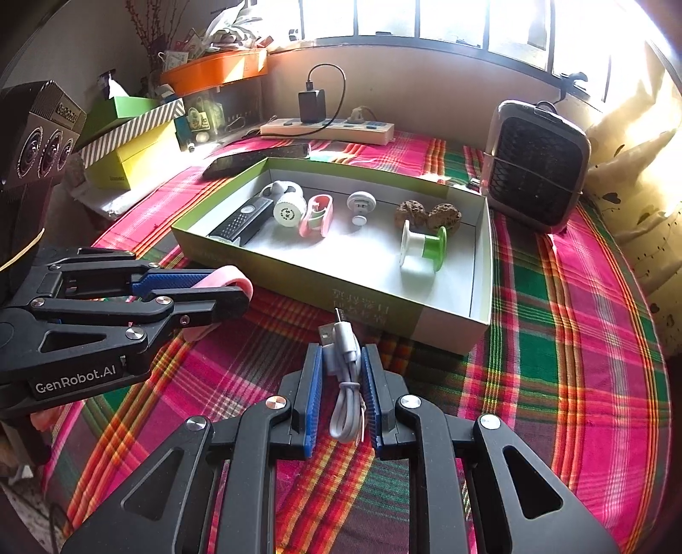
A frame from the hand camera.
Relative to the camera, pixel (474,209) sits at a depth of 215 mm.
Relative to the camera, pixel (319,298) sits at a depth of 159 mm.
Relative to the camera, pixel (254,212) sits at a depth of 211 mm.
